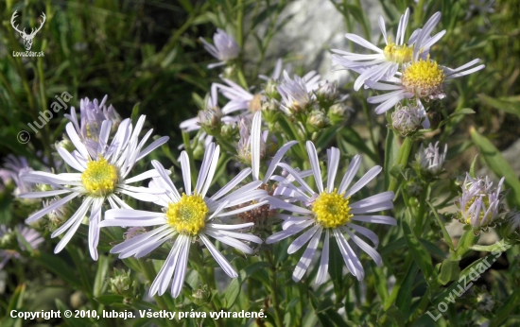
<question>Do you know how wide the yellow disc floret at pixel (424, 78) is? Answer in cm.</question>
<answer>~1.1cm</answer>
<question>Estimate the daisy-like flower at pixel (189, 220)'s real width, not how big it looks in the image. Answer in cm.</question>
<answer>~3.9cm</answer>
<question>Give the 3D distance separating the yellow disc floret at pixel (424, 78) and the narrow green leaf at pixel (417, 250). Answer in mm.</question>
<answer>~46mm</answer>
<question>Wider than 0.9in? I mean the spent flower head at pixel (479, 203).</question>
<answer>no</answer>
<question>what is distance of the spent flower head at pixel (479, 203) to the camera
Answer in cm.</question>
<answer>~20.9cm</answer>
